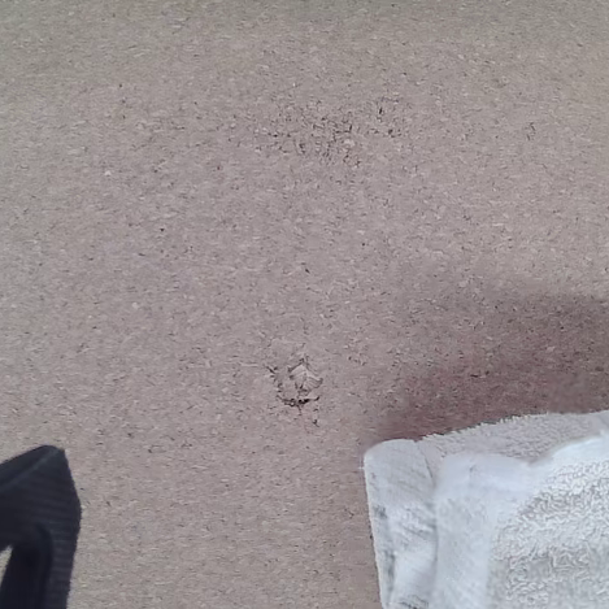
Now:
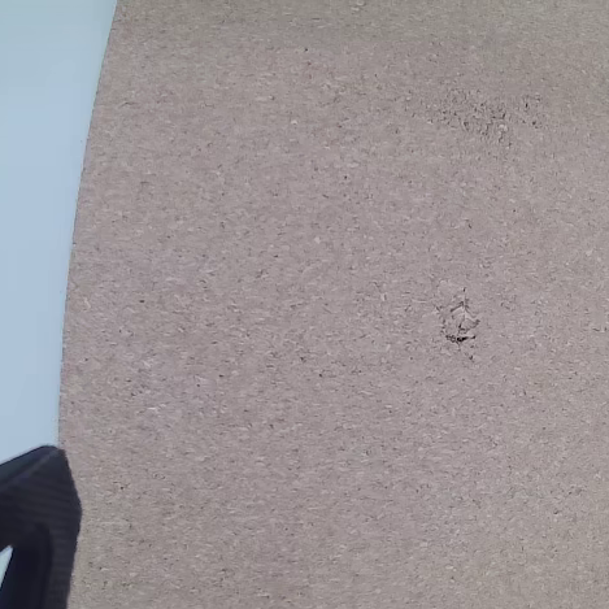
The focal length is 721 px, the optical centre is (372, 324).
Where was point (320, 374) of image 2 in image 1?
[149, 450]
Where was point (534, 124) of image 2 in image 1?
[390, 132]
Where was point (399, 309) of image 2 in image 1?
[227, 375]
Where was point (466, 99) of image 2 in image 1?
[303, 115]
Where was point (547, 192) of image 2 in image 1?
[407, 216]
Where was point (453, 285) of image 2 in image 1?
[289, 341]
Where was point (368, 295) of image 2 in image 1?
[192, 362]
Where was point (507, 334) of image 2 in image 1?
[358, 391]
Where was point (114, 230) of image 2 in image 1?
out of view
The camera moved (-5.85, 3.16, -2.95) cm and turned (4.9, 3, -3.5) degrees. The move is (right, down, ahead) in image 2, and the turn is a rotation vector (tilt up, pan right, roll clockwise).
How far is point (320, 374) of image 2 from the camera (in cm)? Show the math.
In image 1: (149, 450)
Lens distortion: too large to triangulate
Depth by eye ≈ 21.0 cm
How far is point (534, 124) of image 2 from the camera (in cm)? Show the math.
In image 1: (390, 132)
Lens distortion: too large to triangulate
Depth by eye ≈ 23.4 cm
